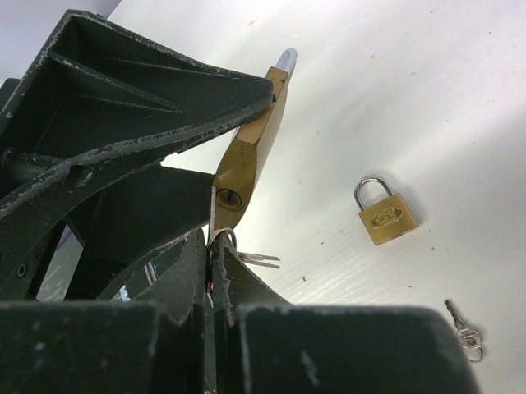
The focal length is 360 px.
Q: What is the distance that the fingertips are from the small brass padlock at (389, 221) in centimetres? A rough figure will do.
A: 20 cm
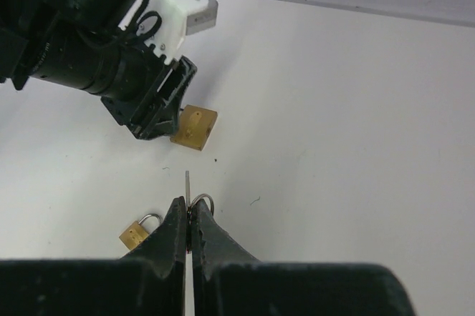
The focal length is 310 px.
Q: What is the distance that the fingertips are from the brass padlock at (135, 235) in centimetres? A rough figure will do.
A: 27 cm
